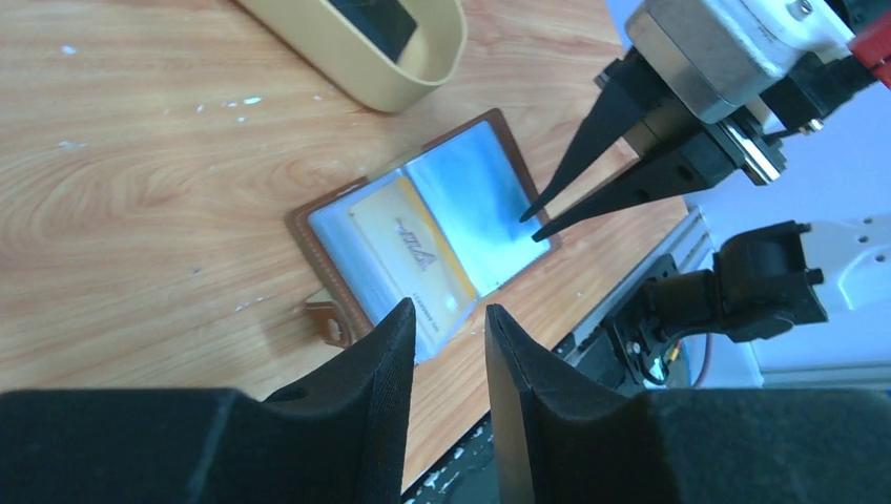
To reach the brown card holder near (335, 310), the hand has to go left.
The camera sees the brown card holder at a depth of 22 cm.
